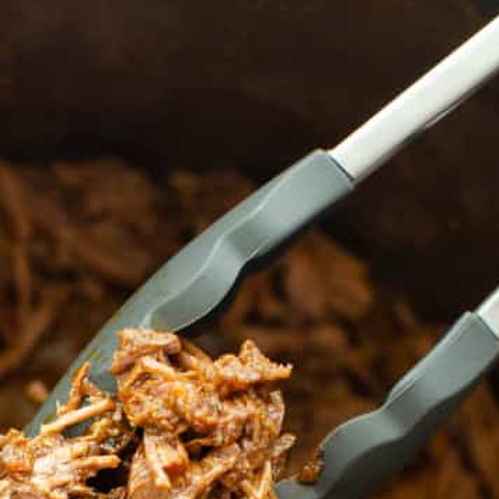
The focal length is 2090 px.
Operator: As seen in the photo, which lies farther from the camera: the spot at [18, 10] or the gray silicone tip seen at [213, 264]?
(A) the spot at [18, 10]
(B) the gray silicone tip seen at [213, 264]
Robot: A
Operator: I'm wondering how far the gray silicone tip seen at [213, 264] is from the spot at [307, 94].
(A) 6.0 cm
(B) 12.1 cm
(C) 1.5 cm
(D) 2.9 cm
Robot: B
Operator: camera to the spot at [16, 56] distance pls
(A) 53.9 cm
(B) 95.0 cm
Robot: A
